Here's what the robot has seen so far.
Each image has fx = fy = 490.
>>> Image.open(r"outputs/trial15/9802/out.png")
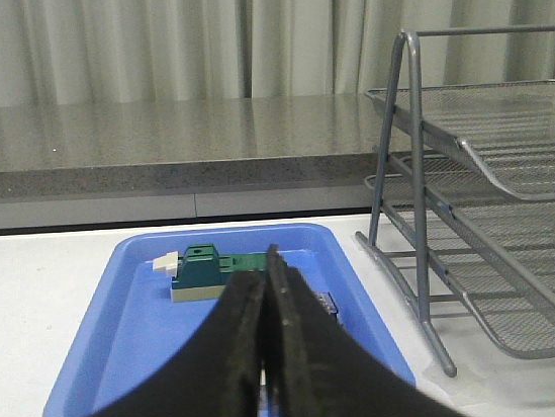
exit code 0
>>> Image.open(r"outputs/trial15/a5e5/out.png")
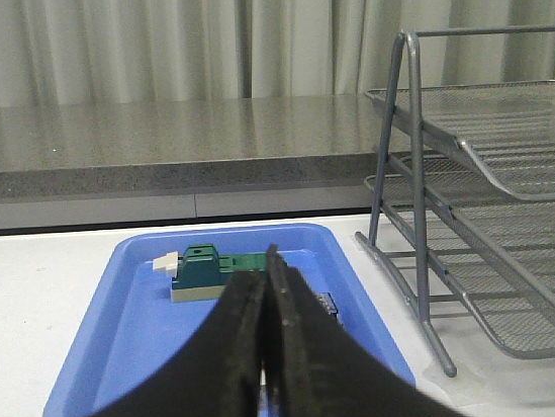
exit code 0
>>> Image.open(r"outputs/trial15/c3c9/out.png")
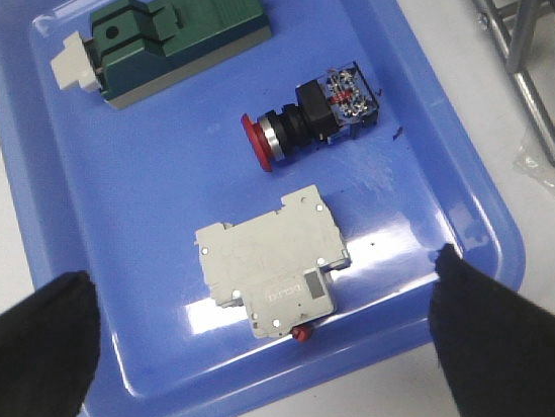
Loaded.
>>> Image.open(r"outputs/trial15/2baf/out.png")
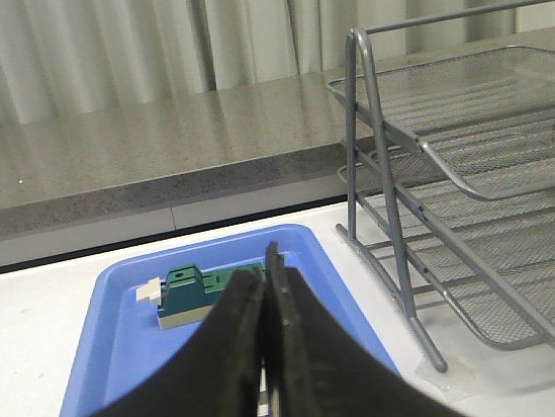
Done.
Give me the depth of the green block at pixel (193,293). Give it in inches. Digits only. 20.2
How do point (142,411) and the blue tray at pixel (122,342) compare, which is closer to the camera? point (142,411)
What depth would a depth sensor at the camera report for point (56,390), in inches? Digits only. 18.4
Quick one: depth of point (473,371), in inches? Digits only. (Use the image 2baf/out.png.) 16.6
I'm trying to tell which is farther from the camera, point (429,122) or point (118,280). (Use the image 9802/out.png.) point (118,280)
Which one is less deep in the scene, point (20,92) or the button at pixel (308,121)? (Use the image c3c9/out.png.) button at pixel (308,121)
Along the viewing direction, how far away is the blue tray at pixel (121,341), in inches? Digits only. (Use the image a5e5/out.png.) 18.2
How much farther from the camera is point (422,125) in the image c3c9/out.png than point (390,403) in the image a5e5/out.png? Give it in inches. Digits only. 8.3
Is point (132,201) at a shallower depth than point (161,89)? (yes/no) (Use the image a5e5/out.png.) yes
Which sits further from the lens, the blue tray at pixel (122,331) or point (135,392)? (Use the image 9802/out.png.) blue tray at pixel (122,331)
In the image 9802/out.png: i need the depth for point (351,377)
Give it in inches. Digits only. 2.9
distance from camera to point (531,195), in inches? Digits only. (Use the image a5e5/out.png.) 13.8
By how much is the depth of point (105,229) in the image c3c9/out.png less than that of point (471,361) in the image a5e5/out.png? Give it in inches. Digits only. 4.4
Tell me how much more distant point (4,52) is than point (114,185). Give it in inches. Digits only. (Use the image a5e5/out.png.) 17.1
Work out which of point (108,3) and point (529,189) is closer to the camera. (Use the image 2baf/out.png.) point (529,189)
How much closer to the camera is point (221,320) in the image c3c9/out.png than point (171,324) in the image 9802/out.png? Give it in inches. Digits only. 7.4
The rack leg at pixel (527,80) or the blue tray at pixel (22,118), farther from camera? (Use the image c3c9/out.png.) blue tray
